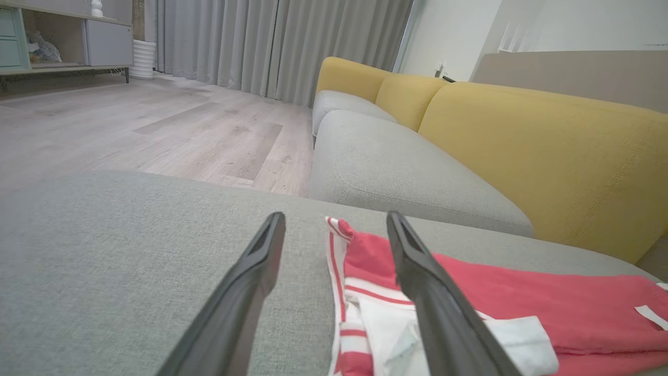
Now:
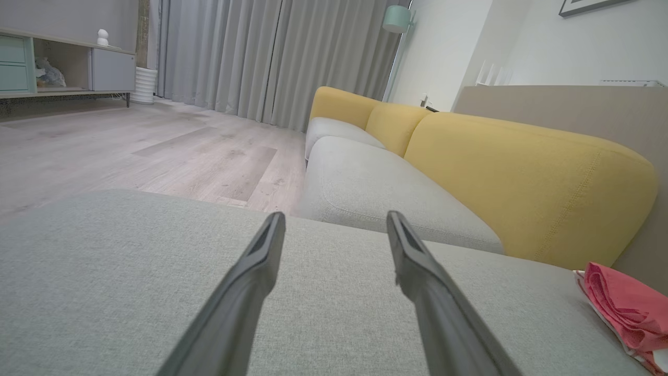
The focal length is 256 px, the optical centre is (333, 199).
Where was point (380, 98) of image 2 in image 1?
[390, 68]
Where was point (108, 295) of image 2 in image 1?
[79, 310]
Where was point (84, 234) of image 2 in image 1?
[57, 226]
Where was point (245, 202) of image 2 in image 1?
[251, 181]
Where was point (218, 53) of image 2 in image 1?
[219, 22]
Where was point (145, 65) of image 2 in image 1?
[142, 37]
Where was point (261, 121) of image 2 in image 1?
[265, 96]
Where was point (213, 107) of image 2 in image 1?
[215, 82]
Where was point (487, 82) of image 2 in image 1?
[510, 49]
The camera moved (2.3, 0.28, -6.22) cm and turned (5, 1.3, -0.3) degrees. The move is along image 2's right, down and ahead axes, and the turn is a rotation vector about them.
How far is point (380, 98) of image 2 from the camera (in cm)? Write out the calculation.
Same point in image 1: (390, 68)
Lens distortion: small
Without the rotation = (390, 68) rotated by (-5, -1.3, 0.3) degrees = (382, 96)
Shift in x = 382 - 380 = 2 px, too small to triangulate
Depth by eye ~ 348.0 cm
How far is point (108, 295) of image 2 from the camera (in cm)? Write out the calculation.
Same point in image 1: (79, 310)
Lens distortion: too large to triangulate
Depth by eye ~ 20.5 cm
